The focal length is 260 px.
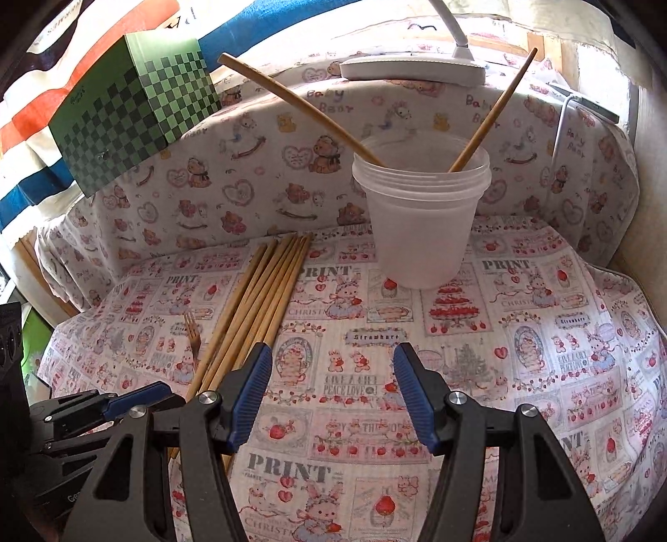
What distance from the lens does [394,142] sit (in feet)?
0.639

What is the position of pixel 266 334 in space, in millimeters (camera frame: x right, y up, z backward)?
(-52, -42, -191)

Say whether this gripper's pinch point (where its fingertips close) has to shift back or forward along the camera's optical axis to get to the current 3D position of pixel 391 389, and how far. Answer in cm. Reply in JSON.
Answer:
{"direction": "forward", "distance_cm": 2.2}

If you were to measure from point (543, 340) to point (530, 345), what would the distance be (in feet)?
0.048

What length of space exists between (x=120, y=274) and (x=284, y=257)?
1.046 feet

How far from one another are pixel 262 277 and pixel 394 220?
13.5cm

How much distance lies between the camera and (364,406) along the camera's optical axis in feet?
0.482

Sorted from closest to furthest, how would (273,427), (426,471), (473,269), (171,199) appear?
(426,471) → (273,427) → (473,269) → (171,199)

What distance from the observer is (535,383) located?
12.5 centimetres

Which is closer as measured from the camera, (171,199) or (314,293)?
(314,293)

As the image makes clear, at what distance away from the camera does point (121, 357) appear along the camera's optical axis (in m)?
0.202

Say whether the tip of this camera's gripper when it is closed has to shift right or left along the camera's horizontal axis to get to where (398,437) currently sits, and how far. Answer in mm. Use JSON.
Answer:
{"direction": "right", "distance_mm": 38}

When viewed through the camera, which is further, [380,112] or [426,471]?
[380,112]

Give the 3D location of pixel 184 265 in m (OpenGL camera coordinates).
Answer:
(-0.188, 0.020, -0.285)

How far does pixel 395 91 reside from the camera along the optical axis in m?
0.159

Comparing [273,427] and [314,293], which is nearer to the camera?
[273,427]

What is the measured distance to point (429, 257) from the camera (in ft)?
0.576

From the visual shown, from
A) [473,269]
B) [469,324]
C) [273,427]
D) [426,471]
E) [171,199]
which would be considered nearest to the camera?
[426,471]

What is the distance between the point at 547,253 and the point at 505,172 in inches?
3.64

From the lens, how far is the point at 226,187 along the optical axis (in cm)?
23.4

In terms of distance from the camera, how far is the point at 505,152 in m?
0.181

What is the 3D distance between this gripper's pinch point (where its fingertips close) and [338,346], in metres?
0.052

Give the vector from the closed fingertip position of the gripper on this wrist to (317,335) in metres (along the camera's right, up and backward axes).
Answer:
(-0.013, -0.004, -0.060)

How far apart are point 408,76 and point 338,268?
0.604 ft

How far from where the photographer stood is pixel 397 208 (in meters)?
0.146

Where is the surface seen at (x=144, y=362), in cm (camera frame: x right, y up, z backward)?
(-18.8, -8.1, -19.5)

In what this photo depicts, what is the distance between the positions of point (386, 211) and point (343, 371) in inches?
4.30
